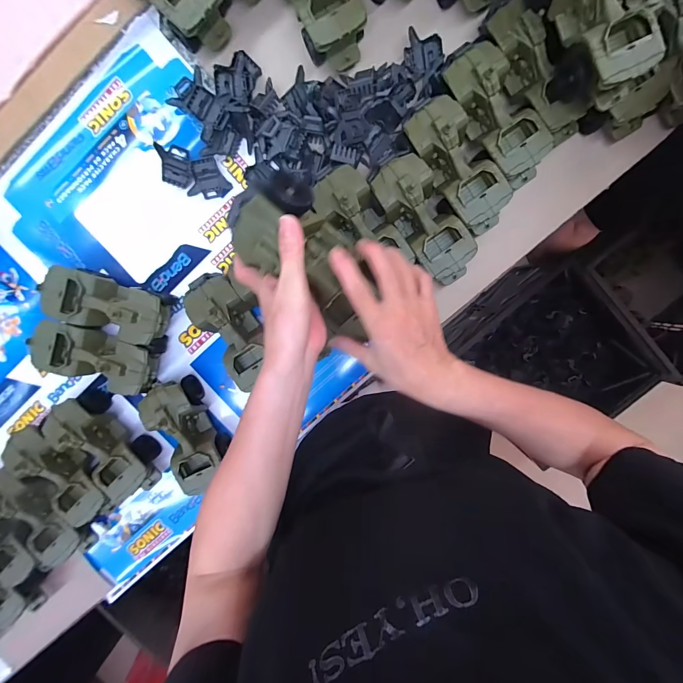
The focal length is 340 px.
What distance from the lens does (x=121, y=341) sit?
498 mm

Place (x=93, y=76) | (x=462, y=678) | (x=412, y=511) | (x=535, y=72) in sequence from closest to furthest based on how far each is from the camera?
(x=462, y=678) → (x=412, y=511) → (x=535, y=72) → (x=93, y=76)

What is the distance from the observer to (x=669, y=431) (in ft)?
4.448

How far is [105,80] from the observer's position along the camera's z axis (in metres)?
0.521

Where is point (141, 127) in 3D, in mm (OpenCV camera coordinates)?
(-311, -332, 532)

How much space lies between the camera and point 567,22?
0.411 m

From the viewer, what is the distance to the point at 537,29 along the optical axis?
0.429m

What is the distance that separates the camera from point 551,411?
12.42 inches

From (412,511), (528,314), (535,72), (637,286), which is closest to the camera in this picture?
(412,511)

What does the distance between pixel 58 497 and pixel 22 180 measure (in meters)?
0.498

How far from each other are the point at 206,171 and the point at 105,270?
233mm

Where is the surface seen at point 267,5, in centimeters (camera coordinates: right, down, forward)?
(-11.0, -50.1, 51.0)

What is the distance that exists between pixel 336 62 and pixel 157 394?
54.6cm

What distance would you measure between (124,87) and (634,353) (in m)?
1.298

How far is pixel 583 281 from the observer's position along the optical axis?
90.3 centimetres

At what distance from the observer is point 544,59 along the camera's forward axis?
1.467ft

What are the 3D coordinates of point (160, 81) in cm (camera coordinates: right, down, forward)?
(-27.6, -39.6, 52.2)

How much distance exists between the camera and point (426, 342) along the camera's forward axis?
307 mm

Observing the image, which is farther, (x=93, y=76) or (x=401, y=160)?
(x=93, y=76)

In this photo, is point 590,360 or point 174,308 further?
point 590,360

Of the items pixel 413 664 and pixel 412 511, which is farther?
pixel 412 511

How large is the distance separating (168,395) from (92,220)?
31.2 centimetres

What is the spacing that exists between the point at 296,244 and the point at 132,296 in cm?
32.6
